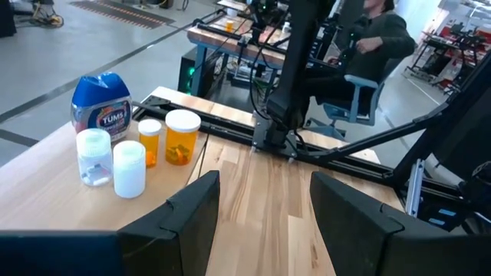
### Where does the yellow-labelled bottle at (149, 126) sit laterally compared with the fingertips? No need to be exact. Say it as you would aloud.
Left thirteen centimetres

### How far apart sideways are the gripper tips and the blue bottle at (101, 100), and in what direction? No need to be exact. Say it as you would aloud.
Left nineteen centimetres

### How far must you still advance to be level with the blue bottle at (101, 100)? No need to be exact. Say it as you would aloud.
Twenty-one centimetres

